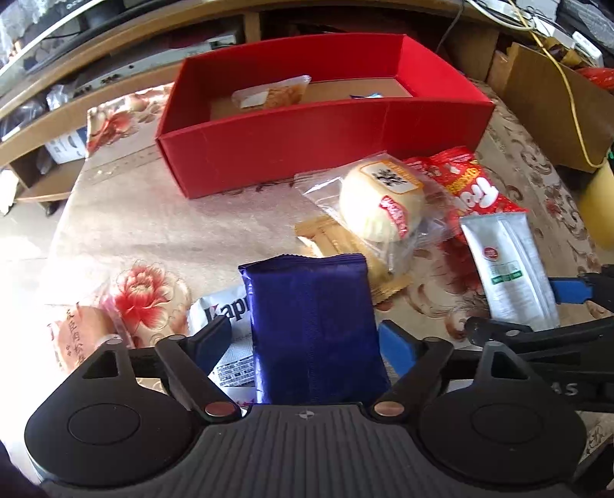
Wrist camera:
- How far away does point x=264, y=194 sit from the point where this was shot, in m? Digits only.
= 0.225
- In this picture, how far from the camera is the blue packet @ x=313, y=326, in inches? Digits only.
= 5.3
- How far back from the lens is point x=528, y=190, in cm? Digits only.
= 22.4
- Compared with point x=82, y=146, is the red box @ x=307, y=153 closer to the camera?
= Yes.
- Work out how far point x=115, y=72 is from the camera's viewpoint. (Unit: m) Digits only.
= 0.312
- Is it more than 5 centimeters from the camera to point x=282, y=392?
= Yes.
